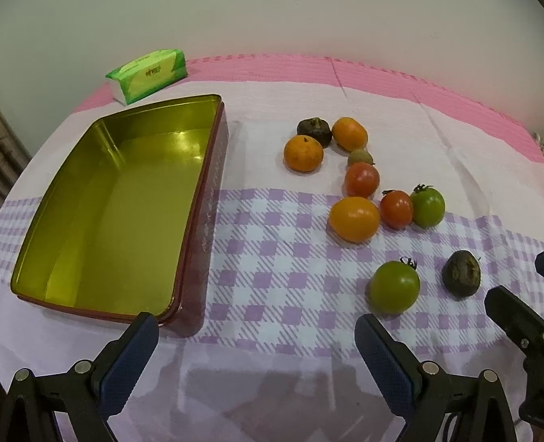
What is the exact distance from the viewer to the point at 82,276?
0.558 ft

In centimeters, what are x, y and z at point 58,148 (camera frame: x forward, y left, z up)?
(30.3, 37.5, 14.3)

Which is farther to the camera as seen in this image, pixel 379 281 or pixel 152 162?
pixel 152 162

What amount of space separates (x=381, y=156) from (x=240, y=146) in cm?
15.5

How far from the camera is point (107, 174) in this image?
0.799ft

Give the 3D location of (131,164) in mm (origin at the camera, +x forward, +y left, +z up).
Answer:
(250, 162, 70)

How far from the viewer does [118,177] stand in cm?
23.9

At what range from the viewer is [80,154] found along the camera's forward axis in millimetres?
218

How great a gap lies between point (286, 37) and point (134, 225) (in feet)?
1.54

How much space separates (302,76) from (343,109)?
124 mm

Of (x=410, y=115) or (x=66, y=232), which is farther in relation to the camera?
(x=410, y=115)

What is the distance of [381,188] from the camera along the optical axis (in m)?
0.22

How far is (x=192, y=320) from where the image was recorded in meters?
0.14

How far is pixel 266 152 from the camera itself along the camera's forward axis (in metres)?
0.25

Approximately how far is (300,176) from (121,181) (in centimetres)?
19.2

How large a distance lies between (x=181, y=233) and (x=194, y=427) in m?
0.15

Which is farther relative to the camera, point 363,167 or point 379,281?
point 363,167

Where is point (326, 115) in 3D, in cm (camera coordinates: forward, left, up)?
(29.6, -7.2, 13.8)

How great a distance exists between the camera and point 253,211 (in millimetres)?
206

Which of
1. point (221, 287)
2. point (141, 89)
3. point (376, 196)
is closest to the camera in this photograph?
point (221, 287)

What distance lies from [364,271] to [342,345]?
59mm

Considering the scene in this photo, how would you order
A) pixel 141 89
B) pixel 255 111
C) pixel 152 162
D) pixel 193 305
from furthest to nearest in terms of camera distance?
pixel 141 89
pixel 255 111
pixel 152 162
pixel 193 305

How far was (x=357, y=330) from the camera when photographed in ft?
0.34
